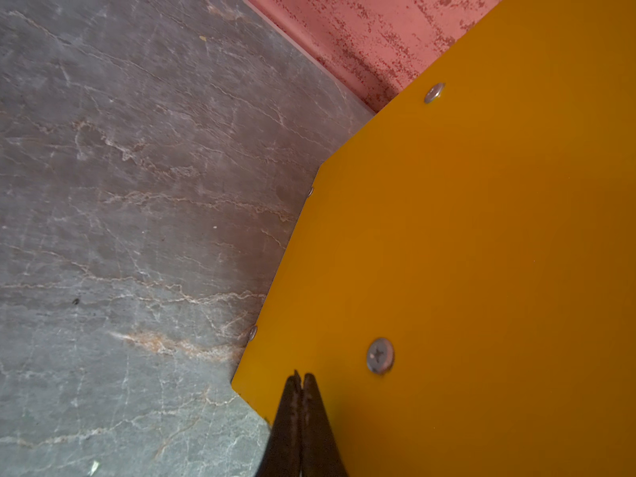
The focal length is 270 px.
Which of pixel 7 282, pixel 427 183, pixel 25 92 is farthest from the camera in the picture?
pixel 25 92

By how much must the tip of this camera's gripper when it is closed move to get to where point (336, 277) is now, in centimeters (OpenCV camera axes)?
(1.6, -3.2, 4.4)

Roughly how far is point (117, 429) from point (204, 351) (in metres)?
0.06

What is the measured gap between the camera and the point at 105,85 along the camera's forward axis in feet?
0.61

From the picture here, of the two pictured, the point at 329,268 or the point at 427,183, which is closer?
the point at 427,183

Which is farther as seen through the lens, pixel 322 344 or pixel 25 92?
pixel 25 92

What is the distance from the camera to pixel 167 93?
0.21 metres

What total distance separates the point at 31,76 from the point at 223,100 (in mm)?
127

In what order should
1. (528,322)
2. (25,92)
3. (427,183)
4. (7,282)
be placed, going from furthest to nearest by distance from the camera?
1. (25,92)
2. (7,282)
3. (427,183)
4. (528,322)

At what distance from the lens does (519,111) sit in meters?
0.09

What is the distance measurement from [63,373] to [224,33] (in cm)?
28.2

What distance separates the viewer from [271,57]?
27.4 centimetres

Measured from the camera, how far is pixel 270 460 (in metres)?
0.06

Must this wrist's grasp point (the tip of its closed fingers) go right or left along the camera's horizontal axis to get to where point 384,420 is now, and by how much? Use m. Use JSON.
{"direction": "right", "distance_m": 0.026}

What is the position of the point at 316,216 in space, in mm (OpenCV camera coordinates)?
(-2, -16, 204)

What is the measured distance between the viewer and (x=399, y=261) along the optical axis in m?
0.11

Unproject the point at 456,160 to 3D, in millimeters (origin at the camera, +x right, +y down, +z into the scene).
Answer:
(52, -28, 106)

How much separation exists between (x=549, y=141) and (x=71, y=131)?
0.25m

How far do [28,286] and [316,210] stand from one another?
0.18 m

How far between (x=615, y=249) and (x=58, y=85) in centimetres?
28.2

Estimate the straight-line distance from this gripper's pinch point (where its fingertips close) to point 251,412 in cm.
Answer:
12.6

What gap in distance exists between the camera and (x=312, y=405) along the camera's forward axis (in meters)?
0.08

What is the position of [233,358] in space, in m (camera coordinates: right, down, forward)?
(-0.063, 0.082, 0.194)

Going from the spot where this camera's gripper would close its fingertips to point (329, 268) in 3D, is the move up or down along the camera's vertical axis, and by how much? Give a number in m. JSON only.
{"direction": "up", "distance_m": 0.035}

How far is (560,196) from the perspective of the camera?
0.233ft

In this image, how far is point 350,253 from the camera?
0.453 ft

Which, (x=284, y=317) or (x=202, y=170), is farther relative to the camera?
(x=202, y=170)
